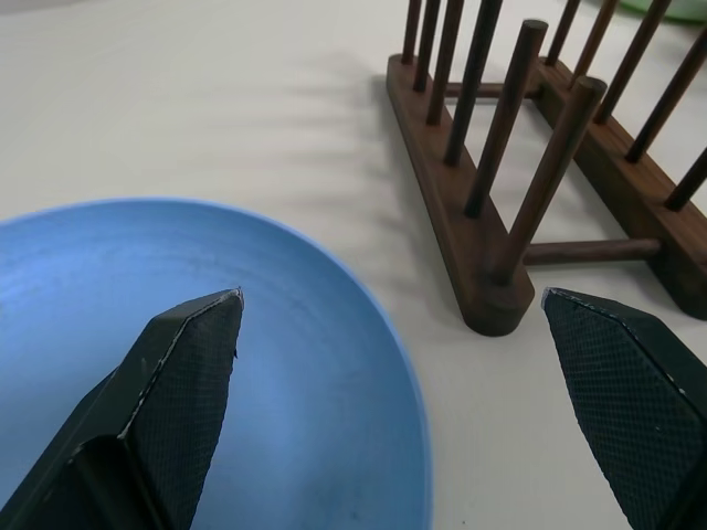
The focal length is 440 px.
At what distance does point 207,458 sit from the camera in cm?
8.0

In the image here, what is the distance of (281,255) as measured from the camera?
0.169 m

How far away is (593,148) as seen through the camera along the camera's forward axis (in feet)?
0.762

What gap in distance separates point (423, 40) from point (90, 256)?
0.684ft

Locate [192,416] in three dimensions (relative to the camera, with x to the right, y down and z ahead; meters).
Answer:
(-0.027, 0.026, 0.074)

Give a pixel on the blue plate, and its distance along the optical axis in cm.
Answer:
(288, 388), 14.2 cm

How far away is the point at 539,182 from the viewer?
13.5 cm

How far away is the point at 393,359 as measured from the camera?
138 millimetres

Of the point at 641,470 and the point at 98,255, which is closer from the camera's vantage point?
the point at 641,470

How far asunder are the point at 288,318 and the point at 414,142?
12.2 cm

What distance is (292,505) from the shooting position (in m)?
0.121

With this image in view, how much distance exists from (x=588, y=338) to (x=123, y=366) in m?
0.082

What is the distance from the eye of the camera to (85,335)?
6.02 inches

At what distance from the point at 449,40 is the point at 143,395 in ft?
0.676

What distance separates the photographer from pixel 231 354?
0.095m

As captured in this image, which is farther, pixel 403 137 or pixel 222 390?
pixel 403 137

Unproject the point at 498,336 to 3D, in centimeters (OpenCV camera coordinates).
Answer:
(5.6, 2.6, 16.7)

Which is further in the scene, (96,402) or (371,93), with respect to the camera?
(371,93)

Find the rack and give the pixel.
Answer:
[520,188]
